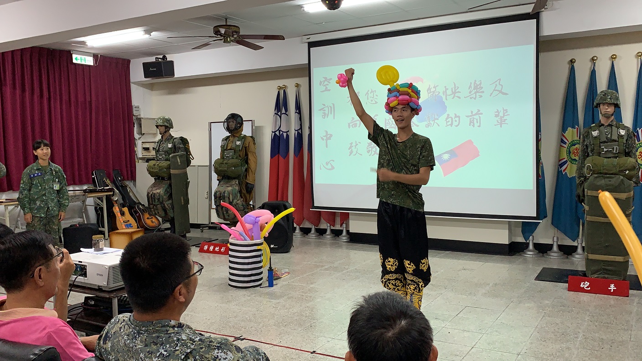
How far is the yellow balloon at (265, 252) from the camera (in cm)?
499.2
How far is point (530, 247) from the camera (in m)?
5.98
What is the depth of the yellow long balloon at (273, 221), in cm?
488.3
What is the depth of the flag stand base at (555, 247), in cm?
583.6
